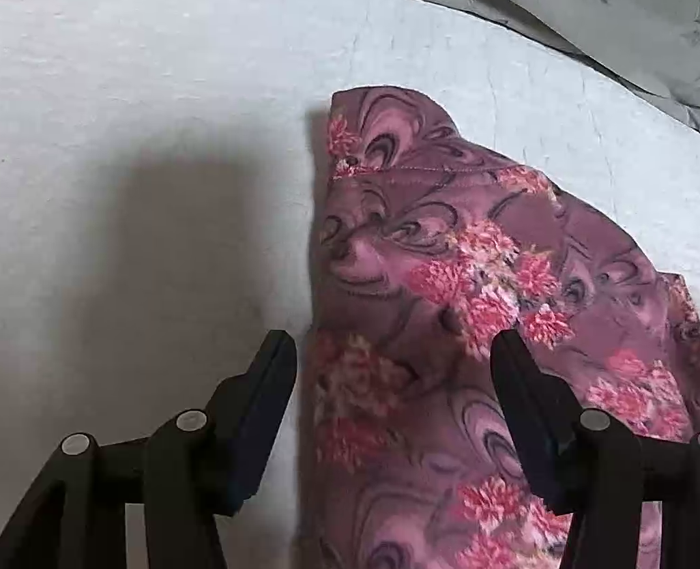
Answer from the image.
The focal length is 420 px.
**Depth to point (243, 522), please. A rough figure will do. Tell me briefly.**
It's roughly 14 cm from the lens.

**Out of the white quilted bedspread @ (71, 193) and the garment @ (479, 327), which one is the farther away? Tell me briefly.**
The white quilted bedspread, it's more distant.

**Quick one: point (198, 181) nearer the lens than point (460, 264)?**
no

